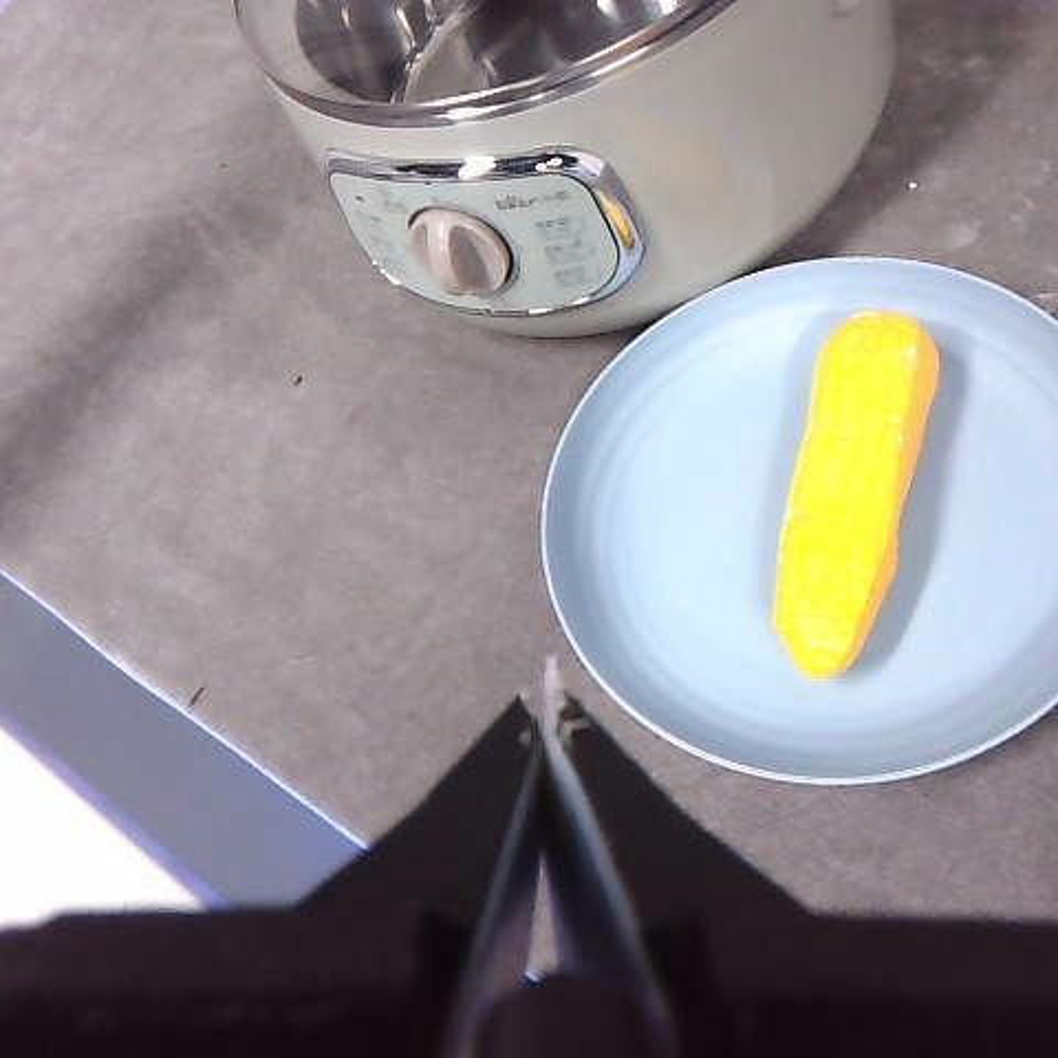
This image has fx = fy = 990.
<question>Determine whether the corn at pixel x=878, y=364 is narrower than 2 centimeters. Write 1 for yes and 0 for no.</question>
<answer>0</answer>
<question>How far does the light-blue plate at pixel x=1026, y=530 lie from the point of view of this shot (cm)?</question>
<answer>Approx. 33.3 centimeters.</answer>
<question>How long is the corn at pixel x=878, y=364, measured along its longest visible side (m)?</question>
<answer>Approx. 0.129 meters.</answer>
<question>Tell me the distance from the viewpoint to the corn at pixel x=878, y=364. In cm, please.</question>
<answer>Approx. 33.6 centimeters.</answer>
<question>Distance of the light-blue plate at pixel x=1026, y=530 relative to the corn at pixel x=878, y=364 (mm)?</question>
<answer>Approx. 74 millimeters.</answer>
